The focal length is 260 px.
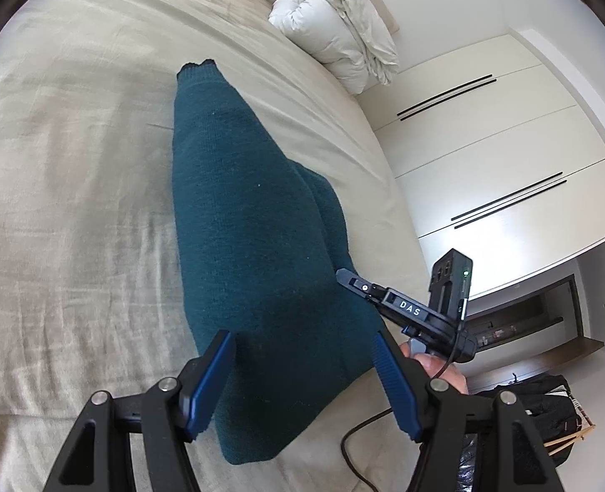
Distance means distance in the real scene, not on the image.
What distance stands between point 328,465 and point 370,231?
0.419 m

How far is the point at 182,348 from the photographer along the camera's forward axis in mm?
142

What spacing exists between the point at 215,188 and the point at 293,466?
22.4cm

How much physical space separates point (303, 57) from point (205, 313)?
99.6cm

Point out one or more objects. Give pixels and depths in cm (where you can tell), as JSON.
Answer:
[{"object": "dark teal knitted garment", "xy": [245, 237], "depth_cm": 14.5}, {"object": "black cable", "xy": [345, 453]}, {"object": "beige bed", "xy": [66, 195]}]

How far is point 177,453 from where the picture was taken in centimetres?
4.1

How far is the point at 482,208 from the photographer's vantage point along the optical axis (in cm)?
138.9

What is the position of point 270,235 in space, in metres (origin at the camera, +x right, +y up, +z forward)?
(-0.020, 0.007, 0.161)

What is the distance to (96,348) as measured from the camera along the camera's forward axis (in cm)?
9.8

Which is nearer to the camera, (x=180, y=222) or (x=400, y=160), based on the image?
(x=180, y=222)

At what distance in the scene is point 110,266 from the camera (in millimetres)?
124

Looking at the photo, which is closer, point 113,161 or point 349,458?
point 113,161

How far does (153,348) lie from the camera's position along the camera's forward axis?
127 millimetres

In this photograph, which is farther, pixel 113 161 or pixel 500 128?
pixel 500 128

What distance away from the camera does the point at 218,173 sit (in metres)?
0.147

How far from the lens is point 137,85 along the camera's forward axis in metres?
0.173

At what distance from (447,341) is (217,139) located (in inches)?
10.59

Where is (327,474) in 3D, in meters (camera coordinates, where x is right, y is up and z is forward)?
(0.025, -0.223, 0.177)
